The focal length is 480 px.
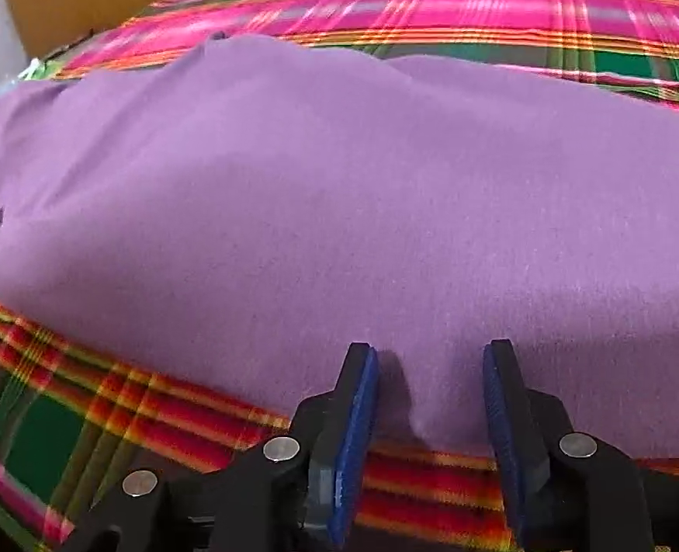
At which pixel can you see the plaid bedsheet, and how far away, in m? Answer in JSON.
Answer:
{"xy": [515, 3], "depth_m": 0.322}

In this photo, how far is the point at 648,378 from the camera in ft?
0.348

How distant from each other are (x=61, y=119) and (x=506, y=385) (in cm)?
35.3

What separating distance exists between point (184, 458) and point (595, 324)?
12.7 centimetres

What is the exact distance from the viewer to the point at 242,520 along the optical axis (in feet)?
0.217

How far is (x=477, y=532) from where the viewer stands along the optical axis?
103 millimetres

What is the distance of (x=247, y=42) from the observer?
10.72 inches

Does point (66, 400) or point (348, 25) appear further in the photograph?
point (348, 25)

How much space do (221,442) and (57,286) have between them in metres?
0.108

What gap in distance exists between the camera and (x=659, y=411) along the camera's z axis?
0.101 metres

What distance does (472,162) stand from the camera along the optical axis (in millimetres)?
165

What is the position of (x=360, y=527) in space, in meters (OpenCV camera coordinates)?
(0.003, 0.065, 0.111)

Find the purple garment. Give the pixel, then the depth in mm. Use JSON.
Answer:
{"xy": [476, 194], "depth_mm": 156}

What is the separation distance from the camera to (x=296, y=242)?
16.2cm

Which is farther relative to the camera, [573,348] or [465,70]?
[465,70]

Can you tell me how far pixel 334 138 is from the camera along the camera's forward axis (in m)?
0.189

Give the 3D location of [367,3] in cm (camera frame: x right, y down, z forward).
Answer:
(1.6, -24.0, 37.7)

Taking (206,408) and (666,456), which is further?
(206,408)

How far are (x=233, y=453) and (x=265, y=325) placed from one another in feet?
0.134
